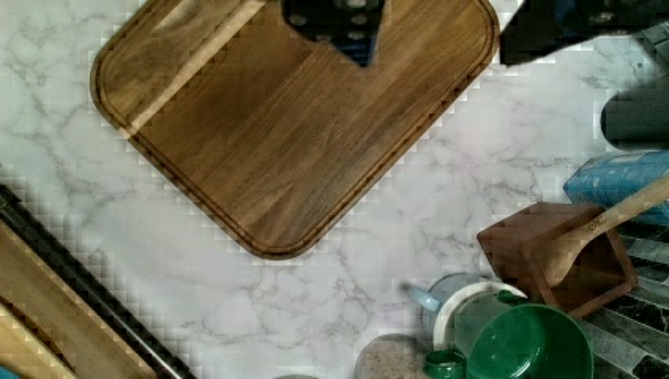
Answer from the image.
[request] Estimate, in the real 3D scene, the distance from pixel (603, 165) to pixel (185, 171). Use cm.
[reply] It's about 45.3 cm.
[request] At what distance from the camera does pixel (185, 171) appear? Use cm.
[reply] It's roughly 53.9 cm from the lens.
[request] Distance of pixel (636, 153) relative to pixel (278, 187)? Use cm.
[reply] That's roughly 36.7 cm.
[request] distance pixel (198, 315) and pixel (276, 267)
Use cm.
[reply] Around 10.2 cm.
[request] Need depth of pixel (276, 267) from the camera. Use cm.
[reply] It's 55.4 cm away.
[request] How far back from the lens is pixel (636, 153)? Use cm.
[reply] Somewhere near 48.0 cm.
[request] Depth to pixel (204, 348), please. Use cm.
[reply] I'd estimate 54.9 cm.
